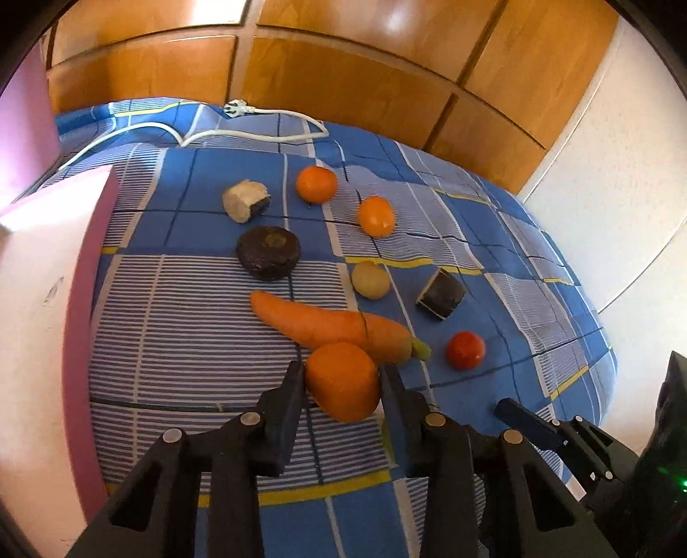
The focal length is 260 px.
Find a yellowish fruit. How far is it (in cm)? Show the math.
Position in the image: (370, 279)
Edge pixels: (351, 280), (390, 280)
Apparent span = 390 - 351 = 39 px
True span ~ 2.8 cm
Distance = focal length * true span / apparent span = 260 * 2.8 / 39 = 18.7 cm
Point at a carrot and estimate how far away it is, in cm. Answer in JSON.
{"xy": [330, 324], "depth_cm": 14.2}
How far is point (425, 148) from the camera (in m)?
0.473
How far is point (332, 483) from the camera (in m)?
0.108
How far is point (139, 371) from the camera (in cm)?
10.7
